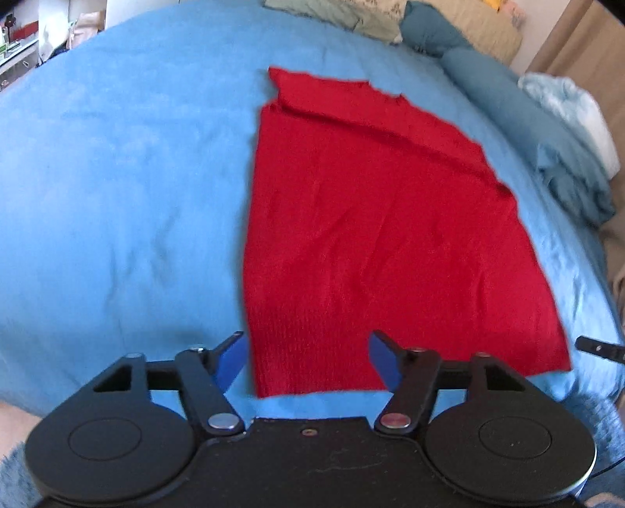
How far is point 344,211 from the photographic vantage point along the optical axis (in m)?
0.271

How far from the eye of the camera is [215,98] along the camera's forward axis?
320 millimetres

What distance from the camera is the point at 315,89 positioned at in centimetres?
40.8

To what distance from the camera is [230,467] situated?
46 mm

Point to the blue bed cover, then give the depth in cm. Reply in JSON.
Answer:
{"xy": [116, 195], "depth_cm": 20.1}

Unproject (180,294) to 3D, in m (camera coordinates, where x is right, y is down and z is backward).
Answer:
(-0.089, 0.014, -0.183)

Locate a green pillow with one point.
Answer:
[332, 12]

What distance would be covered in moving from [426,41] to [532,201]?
1.197 meters

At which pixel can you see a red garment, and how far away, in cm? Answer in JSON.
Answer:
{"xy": [374, 242], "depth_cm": 26.1}

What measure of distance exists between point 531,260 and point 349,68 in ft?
1.848

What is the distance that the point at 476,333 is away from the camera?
0.245 m

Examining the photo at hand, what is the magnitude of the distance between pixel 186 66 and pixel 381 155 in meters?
0.349

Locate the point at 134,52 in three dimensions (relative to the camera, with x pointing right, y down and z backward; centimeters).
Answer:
(-33.3, -41.2, -34.7)

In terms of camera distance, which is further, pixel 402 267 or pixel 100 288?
pixel 402 267

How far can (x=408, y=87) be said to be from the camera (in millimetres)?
631

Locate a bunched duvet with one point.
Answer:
[547,129]

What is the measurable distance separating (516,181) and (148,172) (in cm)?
70.6

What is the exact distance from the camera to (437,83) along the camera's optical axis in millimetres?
789

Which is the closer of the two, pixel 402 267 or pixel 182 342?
pixel 182 342

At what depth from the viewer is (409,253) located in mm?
269

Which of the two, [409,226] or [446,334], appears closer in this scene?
[446,334]
